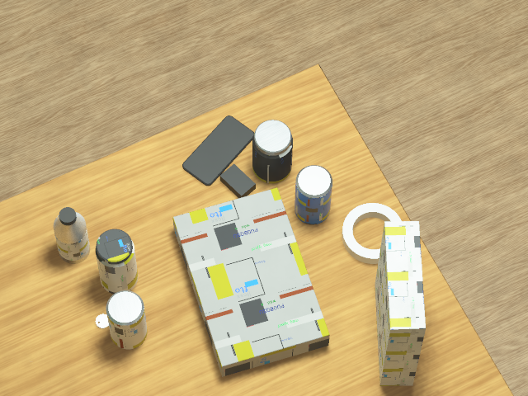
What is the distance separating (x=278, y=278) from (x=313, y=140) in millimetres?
317

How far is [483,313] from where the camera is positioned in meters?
4.200

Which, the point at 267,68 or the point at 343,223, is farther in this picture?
the point at 267,68

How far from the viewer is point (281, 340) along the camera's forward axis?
3.326 metres

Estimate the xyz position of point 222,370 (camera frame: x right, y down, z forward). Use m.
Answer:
(-0.073, 0.302, 3.320)

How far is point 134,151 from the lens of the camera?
11.629 feet

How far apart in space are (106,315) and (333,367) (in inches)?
16.48

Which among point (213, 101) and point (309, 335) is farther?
point (213, 101)

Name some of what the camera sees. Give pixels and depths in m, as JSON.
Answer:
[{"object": "phone", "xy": [218, 150], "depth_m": 3.537}, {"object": "jar", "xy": [116, 261], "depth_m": 3.286}]

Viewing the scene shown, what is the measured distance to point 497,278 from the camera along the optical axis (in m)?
4.237

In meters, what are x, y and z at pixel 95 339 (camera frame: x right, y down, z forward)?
(-0.301, 0.253, 3.381)

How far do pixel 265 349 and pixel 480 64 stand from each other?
4.563 ft

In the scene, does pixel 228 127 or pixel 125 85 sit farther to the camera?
pixel 125 85

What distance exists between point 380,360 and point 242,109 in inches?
22.87

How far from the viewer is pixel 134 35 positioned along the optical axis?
450.2 centimetres

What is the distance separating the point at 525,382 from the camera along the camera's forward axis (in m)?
4.131

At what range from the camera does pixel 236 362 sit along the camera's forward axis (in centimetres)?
330.9

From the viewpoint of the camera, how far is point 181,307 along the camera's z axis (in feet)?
11.184
